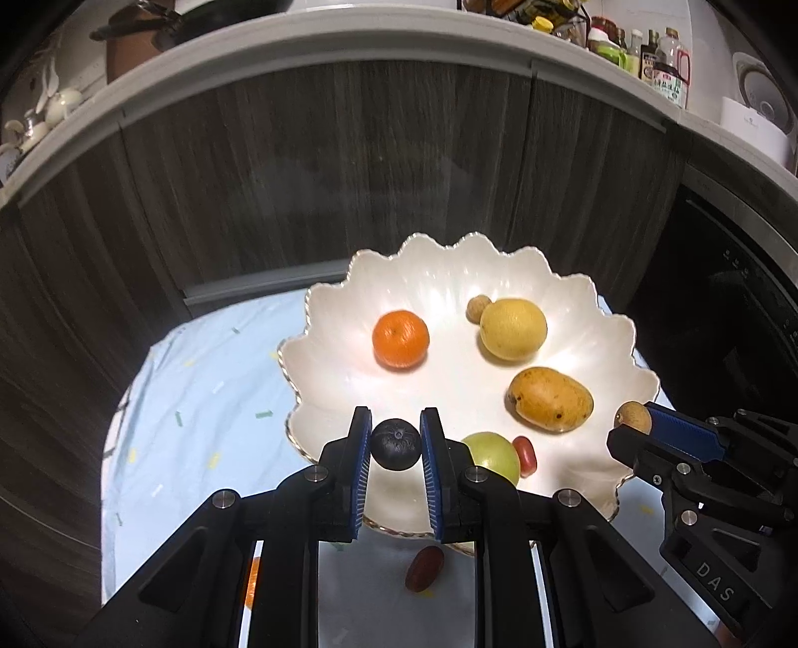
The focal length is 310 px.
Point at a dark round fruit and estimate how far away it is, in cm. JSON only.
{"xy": [396, 444], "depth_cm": 10.8}
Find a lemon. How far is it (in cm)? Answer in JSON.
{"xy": [513, 329], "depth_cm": 23.4}
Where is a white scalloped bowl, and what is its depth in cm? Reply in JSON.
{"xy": [449, 279], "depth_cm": 29.9}
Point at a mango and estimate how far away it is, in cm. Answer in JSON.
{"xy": [549, 399], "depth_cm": 20.1}
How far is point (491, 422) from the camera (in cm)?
22.6
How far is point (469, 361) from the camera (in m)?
0.268
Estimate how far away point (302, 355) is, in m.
0.209
